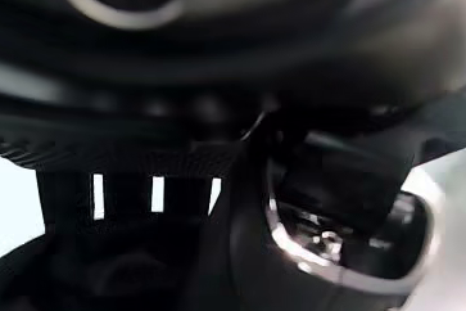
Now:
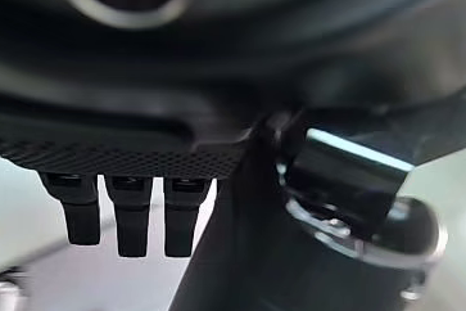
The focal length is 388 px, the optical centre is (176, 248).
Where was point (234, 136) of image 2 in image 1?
on the gripper
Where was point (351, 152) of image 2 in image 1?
moved
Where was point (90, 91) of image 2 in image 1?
on the gripper
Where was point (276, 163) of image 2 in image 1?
on the gripper
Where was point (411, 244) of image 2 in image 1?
on the gripper
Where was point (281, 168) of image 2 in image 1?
on the gripper
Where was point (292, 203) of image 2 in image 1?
moved
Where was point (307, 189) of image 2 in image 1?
on the gripper
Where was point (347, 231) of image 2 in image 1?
moved
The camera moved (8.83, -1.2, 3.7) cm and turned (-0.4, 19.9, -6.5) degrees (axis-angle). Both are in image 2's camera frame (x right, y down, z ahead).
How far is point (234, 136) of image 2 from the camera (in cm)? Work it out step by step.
Same point in image 1: it moves with the camera, so can't triangulate
Estimated depth ≈ 7.2 cm
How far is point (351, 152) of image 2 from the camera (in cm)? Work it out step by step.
Same point in image 1: it moved, so can't triangulate
Estimated depth ≈ 6.3 cm
